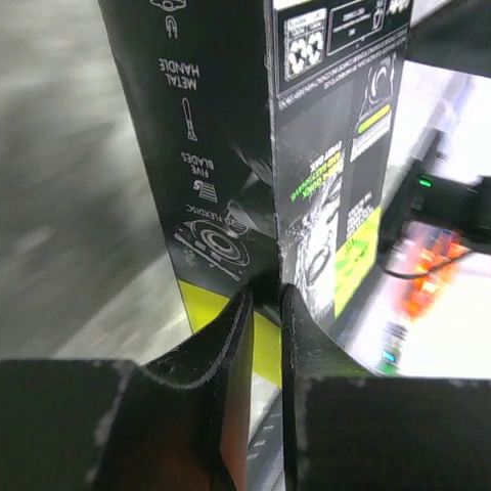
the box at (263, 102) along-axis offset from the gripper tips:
0.6 cm
